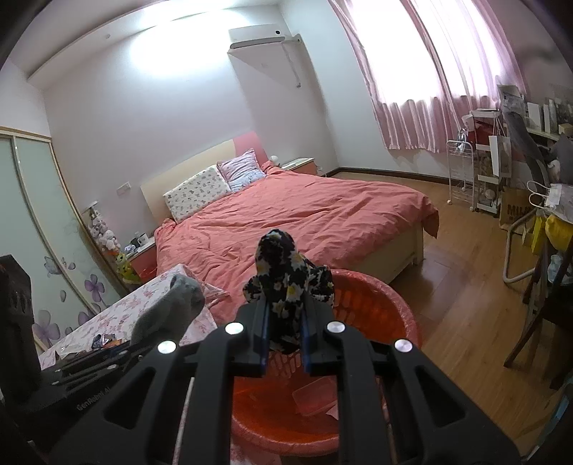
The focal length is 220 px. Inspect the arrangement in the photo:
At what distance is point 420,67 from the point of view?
4.255 feet

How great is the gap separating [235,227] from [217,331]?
4.562 feet

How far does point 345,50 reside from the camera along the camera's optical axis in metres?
1.882

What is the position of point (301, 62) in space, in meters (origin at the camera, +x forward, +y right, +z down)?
(2.468, 0.236, -2.479)

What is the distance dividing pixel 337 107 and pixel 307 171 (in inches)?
41.81

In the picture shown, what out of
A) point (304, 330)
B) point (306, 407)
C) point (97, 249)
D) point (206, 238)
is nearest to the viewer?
point (304, 330)

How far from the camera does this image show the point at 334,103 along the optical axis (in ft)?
8.438

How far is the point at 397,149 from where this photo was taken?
2.174 meters

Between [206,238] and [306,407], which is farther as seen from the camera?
[206,238]

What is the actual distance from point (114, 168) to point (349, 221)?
2.474m

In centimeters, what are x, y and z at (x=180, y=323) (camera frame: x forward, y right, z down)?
(14.7, -8.1, 7.0)

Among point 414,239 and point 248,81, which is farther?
point 248,81

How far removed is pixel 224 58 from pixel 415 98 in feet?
7.432

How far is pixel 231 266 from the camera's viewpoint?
0.968m

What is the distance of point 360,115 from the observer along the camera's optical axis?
7.727 ft

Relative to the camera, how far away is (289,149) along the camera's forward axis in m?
2.775

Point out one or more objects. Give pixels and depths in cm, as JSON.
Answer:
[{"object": "sock", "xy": [168, 315], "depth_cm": 14.2}]

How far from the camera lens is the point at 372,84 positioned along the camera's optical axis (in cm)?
186.6
